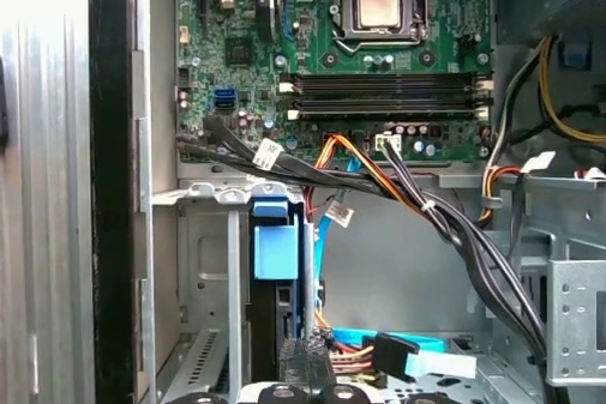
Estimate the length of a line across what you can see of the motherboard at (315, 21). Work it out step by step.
Physical size ≈ 24.3 cm
Endpoints: (178, 21), (490, 21)
Size in the image = 490 - 178 = 312 px
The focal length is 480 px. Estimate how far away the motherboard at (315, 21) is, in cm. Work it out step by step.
Distance = focal length * physical size / size in the image = 480 * 24.3 / 312 = 37.4 cm
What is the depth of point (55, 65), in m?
0.39
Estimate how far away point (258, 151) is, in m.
0.30
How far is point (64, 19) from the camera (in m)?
0.39
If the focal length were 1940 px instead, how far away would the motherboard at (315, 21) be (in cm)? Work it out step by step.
Distance = focal length * physical size / size in the image = 1940 * 24.3 / 312 = 151.1 cm
